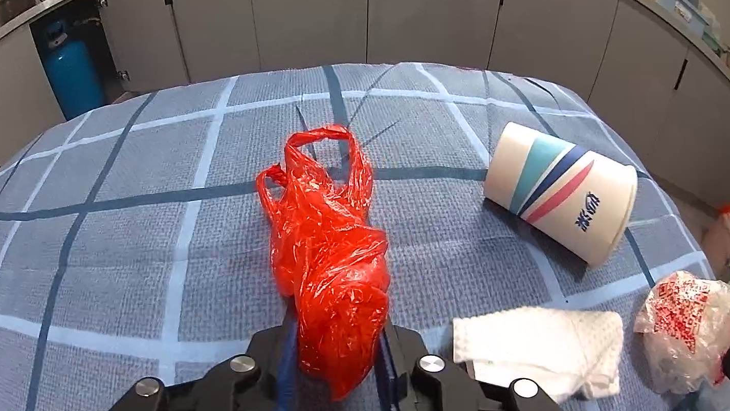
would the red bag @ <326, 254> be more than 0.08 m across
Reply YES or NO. NO.
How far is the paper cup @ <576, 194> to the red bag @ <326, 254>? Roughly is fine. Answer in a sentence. They're about 0.13 m apart.
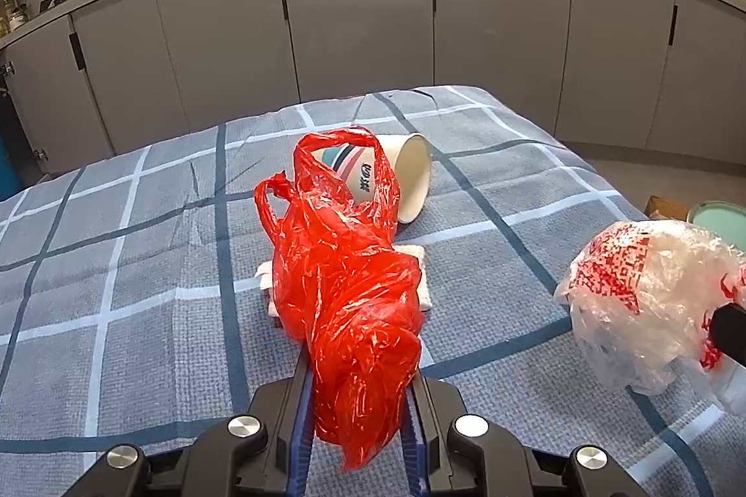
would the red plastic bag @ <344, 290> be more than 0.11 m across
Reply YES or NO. NO.
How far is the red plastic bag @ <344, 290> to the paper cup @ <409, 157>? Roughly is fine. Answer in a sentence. They're about 0.20 m apart.
